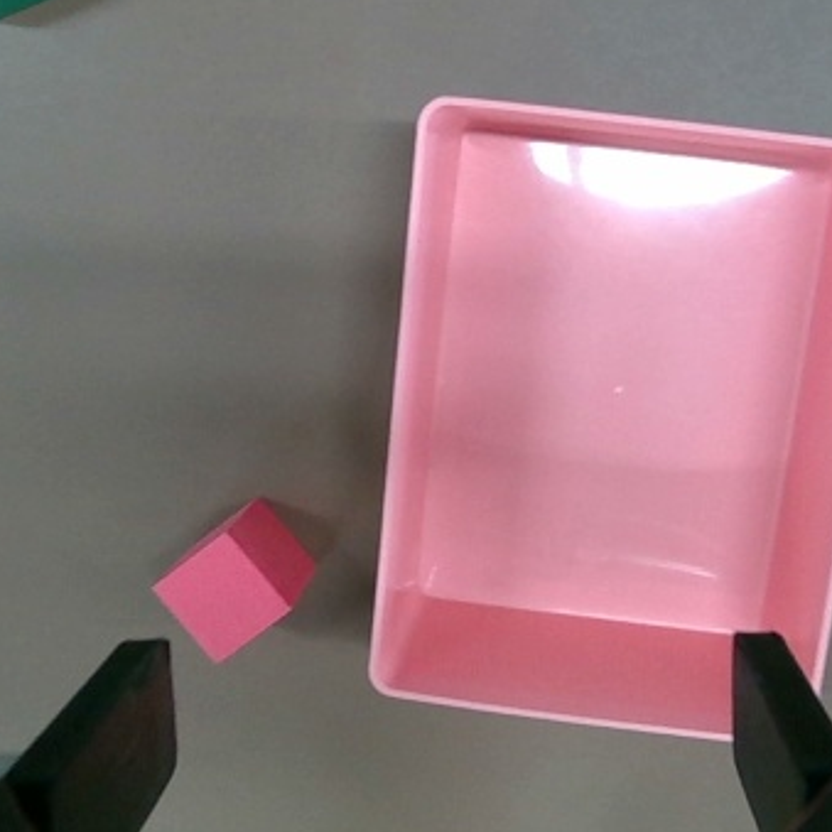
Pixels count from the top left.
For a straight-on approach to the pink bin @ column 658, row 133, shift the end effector 8.8 cm to the right and 11.0 cm up.
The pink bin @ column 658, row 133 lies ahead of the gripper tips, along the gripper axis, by 34.6 cm.
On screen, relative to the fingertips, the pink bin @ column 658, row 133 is higher.
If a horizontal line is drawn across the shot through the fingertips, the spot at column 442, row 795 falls below it.
